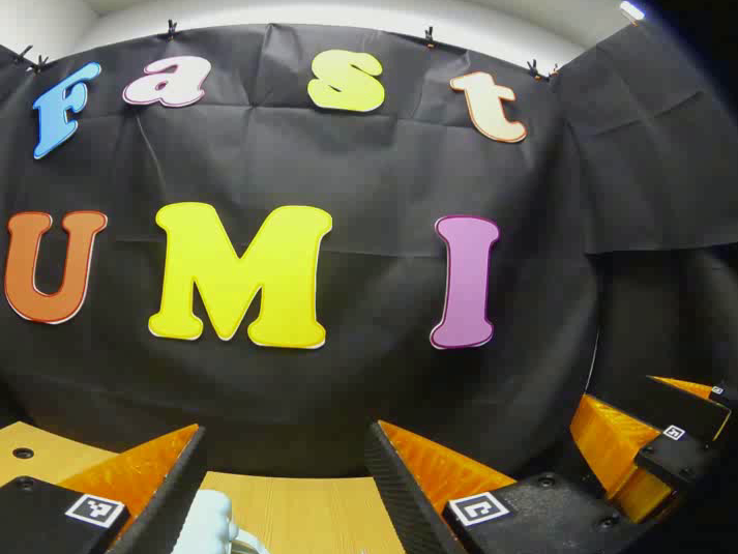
Input: how far behind the wooden table located at <298, 512>, depth-wise, is pixel <552, 414>?
(1) 8.6 in
(2) 70.3 in
(3) 17.3 in
(4) 34.9 in
Output: (1) 8.6 in
Input: Distance of pixel <154, 101> from the lens?
(1) 16.1 in
(2) 10.0 in
(3) 6.3 in
(4) 25.8 in
Output: (1) 16.1 in
Input: What is the depth value of pixel <284, 421>?
(1) 17.9 in
(2) 31.5 in
Output: (1) 17.9 in
Input: How far away does pixel <266, 287> sit from the point where this was shot?
(1) 8.6 in
(2) 17.7 in
Output: (2) 17.7 in
Input: Tell me how far into the scene pixel <136, 375> sits, measured from the camera.
(1) 64.2 in
(2) 31.5 in
(3) 15.5 in
Output: (3) 15.5 in
Input: Is pixel <336, 527> less than 8.9 in away from where the picture was taken?
(1) Yes
(2) No
Output: (2) No
Input: I need to know if pixel <163, 314> is closer than 7.7 in to the camera.
(1) Yes
(2) No
Output: (2) No
